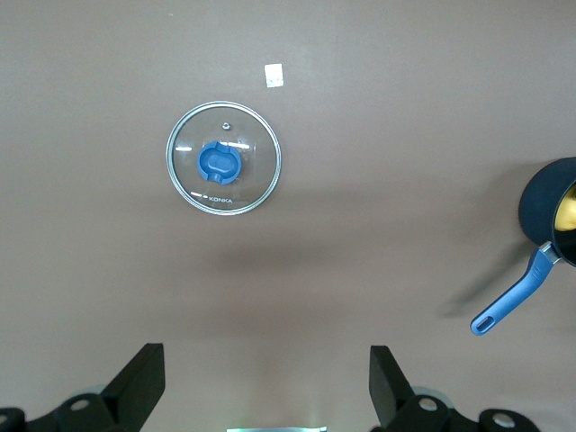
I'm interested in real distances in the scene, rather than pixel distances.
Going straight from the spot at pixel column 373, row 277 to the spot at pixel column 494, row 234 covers 8.5 in.
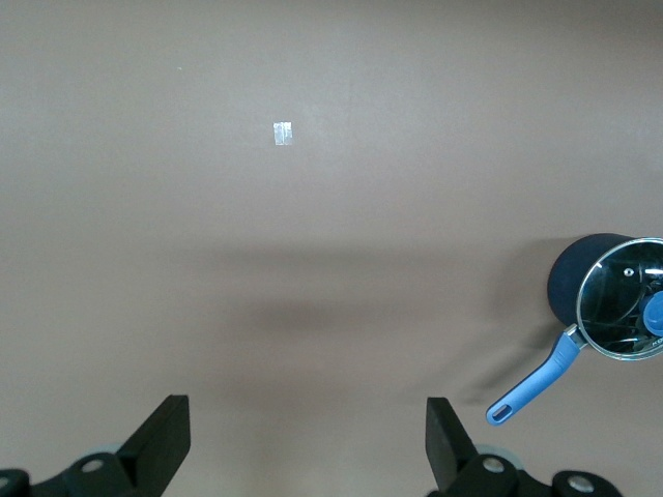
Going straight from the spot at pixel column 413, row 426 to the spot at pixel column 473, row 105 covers 19.7 in.
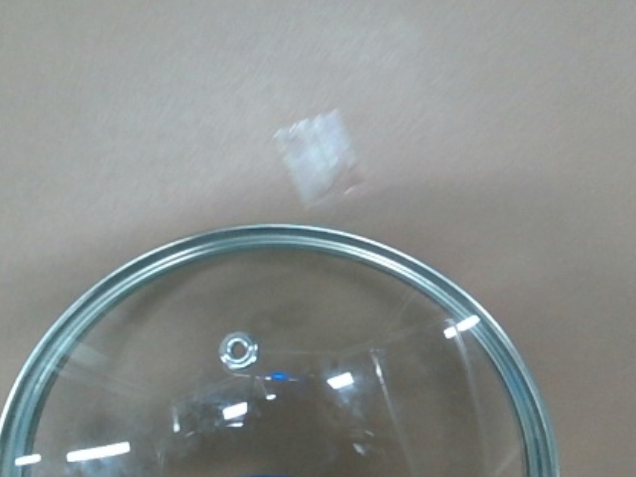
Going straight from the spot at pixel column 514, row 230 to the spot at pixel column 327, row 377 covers 3.9 in.
